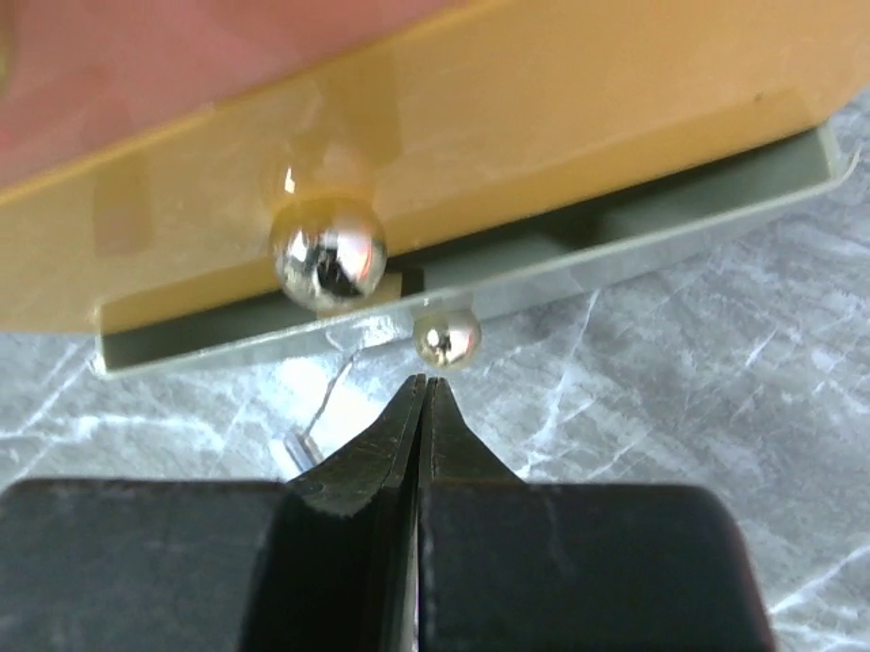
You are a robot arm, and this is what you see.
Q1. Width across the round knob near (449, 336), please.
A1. 0.022 metres.

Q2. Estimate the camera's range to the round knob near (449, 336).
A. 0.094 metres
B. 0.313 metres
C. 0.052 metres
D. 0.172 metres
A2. D

